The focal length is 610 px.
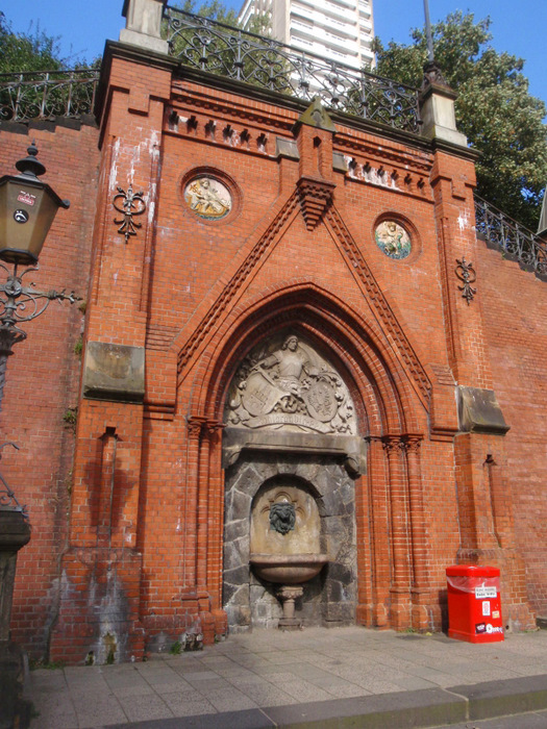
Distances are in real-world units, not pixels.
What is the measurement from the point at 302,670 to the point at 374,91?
32.6 feet

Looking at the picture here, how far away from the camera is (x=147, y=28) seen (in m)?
9.33

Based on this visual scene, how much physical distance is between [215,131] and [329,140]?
1971 mm

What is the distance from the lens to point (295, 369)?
9711 mm

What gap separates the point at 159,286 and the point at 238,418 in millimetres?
2262

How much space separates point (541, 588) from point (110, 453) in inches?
305

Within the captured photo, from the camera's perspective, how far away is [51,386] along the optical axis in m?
8.03

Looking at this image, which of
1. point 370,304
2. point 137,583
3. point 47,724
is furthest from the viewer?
point 370,304

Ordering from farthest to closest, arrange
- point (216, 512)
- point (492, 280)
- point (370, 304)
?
point (492, 280) → point (370, 304) → point (216, 512)

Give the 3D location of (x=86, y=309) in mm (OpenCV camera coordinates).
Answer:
(-2559, -751, 8312)

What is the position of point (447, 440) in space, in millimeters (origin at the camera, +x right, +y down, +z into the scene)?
(2800, 1216, 9750)

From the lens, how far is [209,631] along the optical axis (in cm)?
755

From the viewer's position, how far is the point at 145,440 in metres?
7.76

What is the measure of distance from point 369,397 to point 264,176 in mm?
3983

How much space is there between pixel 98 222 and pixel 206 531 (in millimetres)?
4514

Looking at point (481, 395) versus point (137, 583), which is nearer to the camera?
point (137, 583)

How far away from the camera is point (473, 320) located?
10461mm

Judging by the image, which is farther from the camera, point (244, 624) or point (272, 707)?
point (244, 624)

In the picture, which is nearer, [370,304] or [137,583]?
[137,583]

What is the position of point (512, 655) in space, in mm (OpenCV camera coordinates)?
(2820, 3442, 7160)

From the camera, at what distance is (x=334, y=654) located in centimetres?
706

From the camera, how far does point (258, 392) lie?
9.38 m

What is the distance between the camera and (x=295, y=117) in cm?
1024
